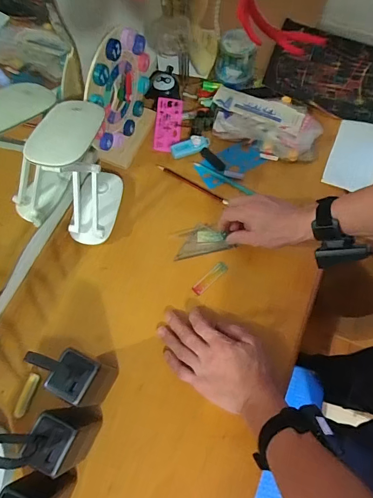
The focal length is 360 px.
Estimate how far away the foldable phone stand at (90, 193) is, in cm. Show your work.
Opposite edges: (60, 102), (98, 245)
Real span parallel to the image plane ≈ 22.0 cm
Apparent span = sqrt((98 - 60)^2 + (245 - 102)^2) = 148 px
Distance from the camera = focal length * real span / apparent span = 360 * 22.0 / 148 = 53.5 cm
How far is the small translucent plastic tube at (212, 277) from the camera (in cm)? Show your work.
Opposite edges: (194, 293), (225, 264)
Real span parallel to the image plane ≈ 7.1 cm
Apparent span = sqrt((225 - 194)^2 + (293 - 264)^2) = 42 px
Distance from the camera = focal length * real span / apparent span = 360 * 7.1 / 42 = 60.9 cm
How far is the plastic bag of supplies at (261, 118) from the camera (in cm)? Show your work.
Opposite edges: (213, 97), (320, 135)
Real span parallel to the image plane ≈ 21.8 cm
Apparent span = sqrt((320 - 213)^2 + (135 - 97)^2) = 114 px
Distance from the camera = focal length * real span / apparent span = 360 * 21.8 / 114 = 68.8 cm
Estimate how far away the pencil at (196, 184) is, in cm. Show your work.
Opposite edges: (158, 165), (227, 203)
Real span parallel to the image plane ≈ 14.5 cm
Apparent span = sqrt((227 - 158)^2 + (203 - 165)^2) = 79 px
Distance from the camera = focal length * real span / apparent span = 360 * 14.5 / 79 = 66.1 cm
